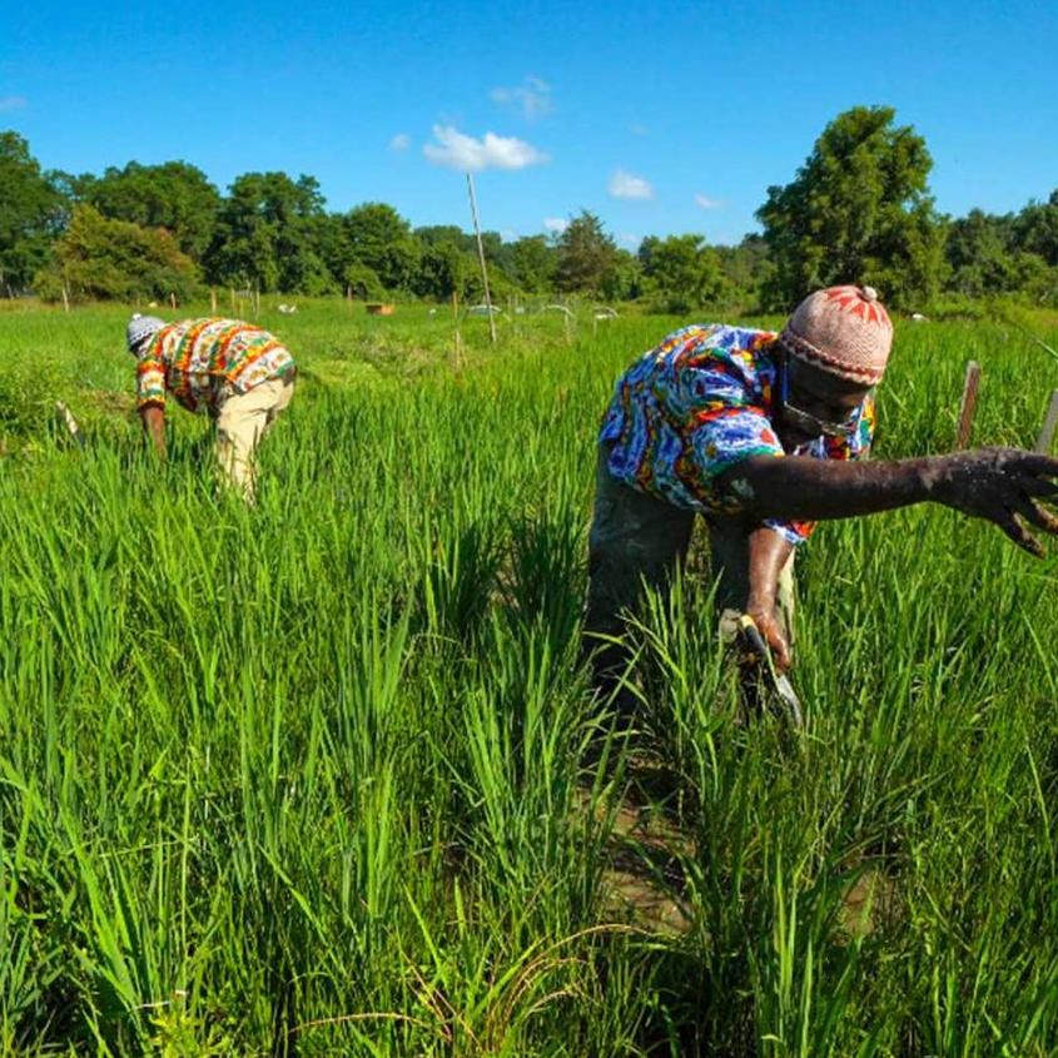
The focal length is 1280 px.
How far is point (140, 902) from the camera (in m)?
1.960
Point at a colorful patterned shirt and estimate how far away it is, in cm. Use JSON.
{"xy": [708, 418], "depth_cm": 252.7}
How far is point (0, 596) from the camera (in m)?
2.733
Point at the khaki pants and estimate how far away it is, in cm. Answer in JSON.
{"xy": [654, 562], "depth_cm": 305.8}
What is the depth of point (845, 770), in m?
2.436
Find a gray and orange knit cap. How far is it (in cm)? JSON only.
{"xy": [842, 333], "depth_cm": 235.4}
